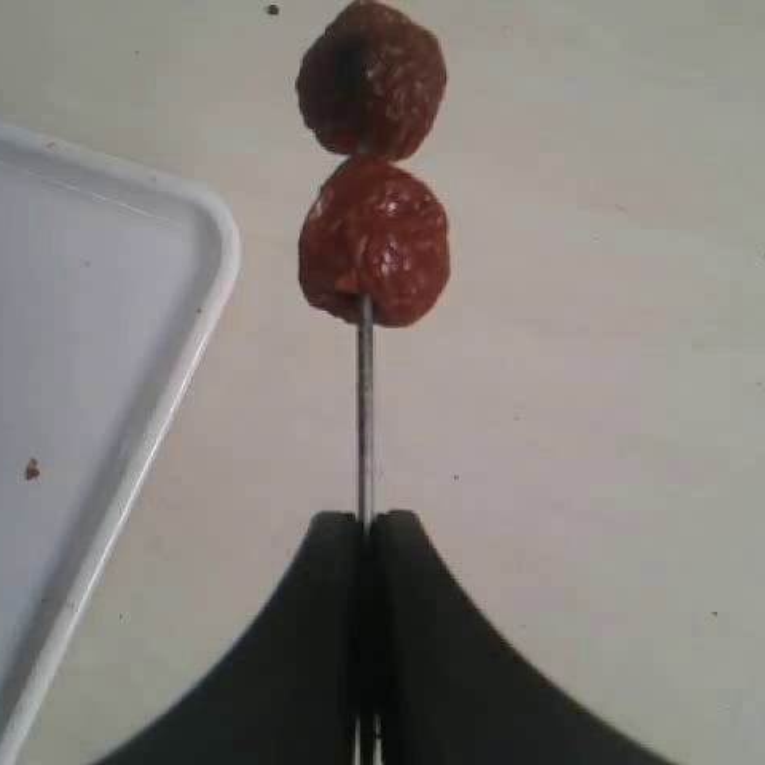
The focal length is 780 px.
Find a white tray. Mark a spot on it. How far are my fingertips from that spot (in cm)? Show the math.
Where the fingertips would meet: at (368, 570), depth: about 12.0 cm
White tray: at (43, 279), depth: about 29.3 cm
Forward = object depth - fingertip depth = 29.3 - 12.0 = 17.3 cm
Right of the fingertips: about -11.8 cm
Down from the fingertips: about -6.0 cm
Straight-line distance = sqrt(forward^2 + right^2 + down^2) = sqrt(17.3^2 + (-11.8)^2 + (-6.0)^2) = 21.8 cm
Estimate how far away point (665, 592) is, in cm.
21.5
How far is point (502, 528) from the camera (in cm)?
23.0
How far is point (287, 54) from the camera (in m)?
0.294
